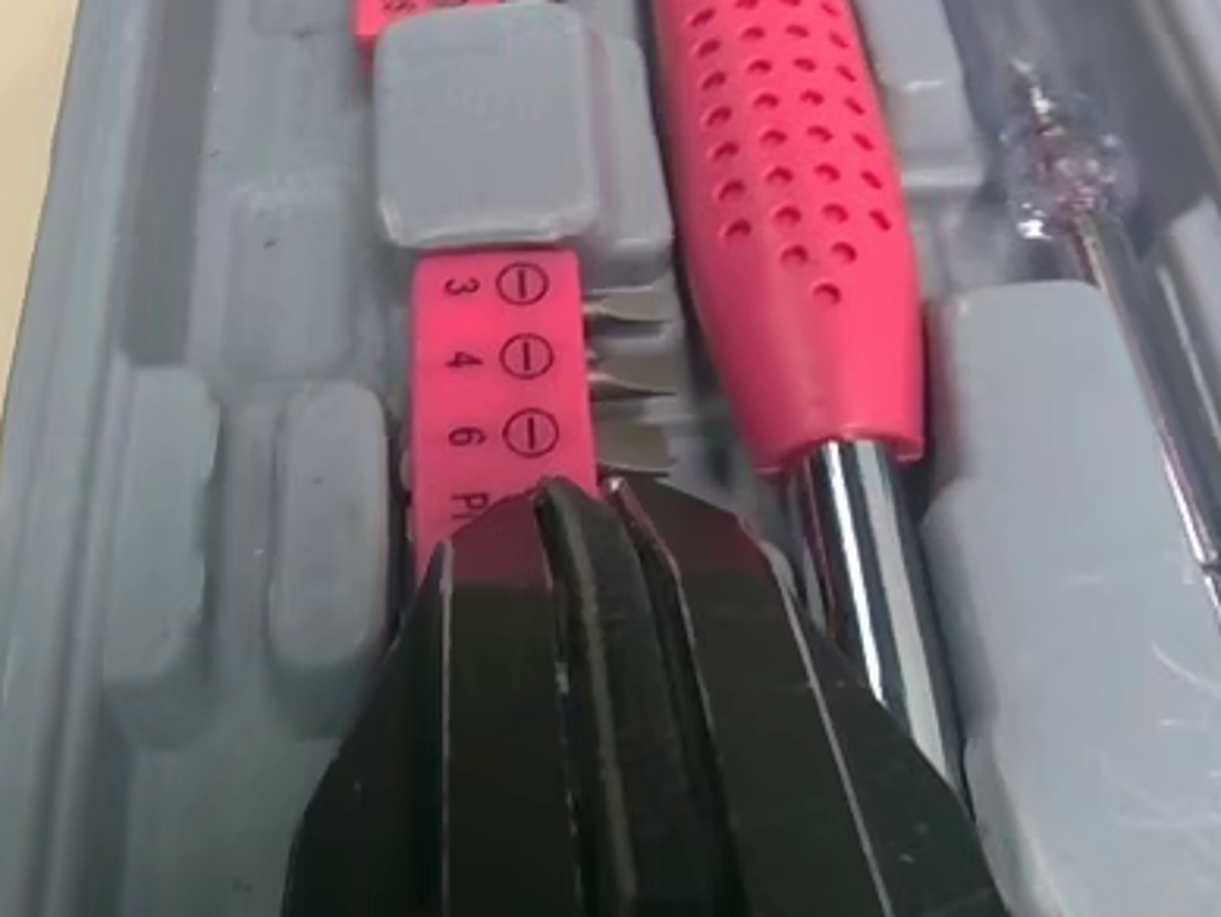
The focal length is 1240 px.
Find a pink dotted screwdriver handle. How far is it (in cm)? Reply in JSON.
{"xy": [795, 230], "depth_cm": 11.6}
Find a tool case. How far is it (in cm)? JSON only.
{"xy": [186, 591], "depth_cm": 10.8}
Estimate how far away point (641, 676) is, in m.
0.066
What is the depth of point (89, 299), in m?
0.115
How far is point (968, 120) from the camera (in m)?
0.134
